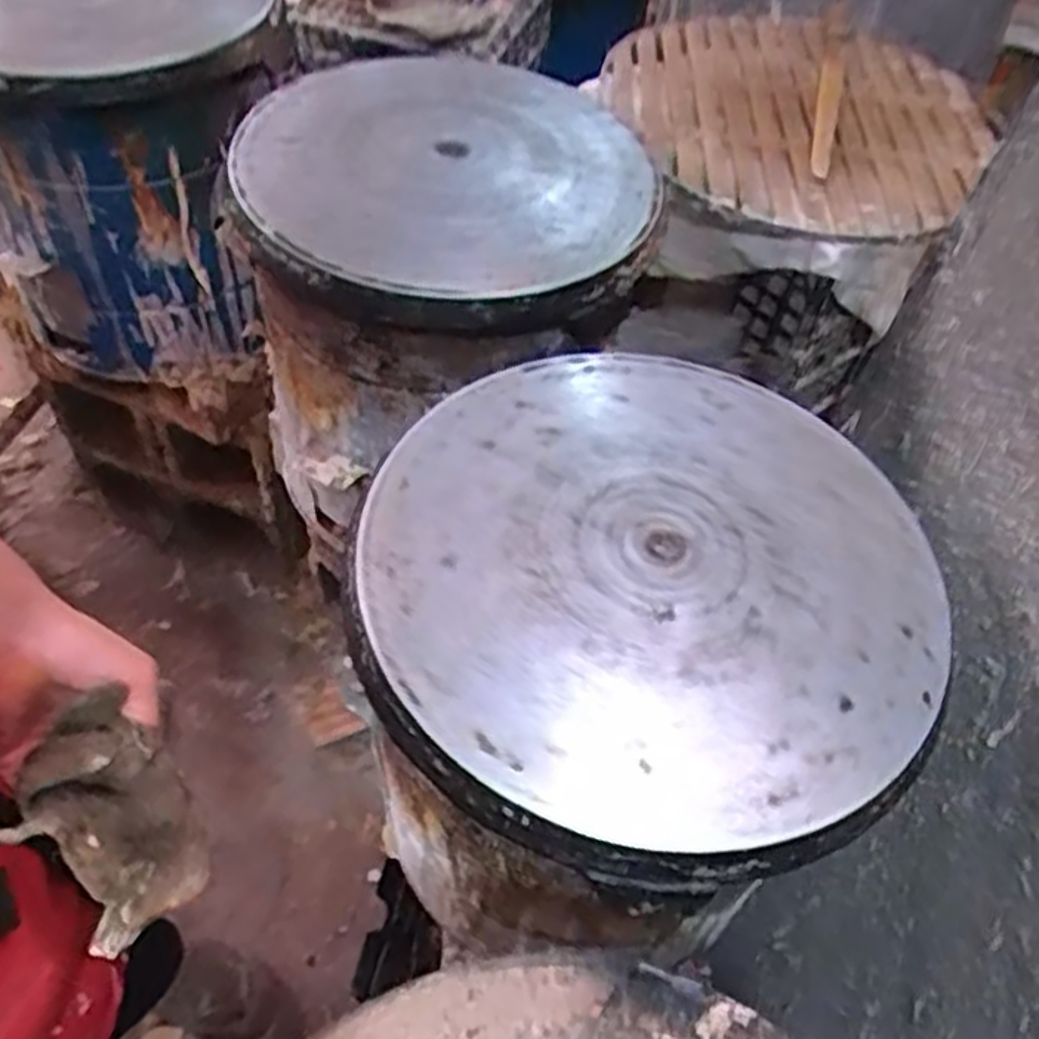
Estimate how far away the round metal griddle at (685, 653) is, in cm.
60.0
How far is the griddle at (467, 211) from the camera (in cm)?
83.9
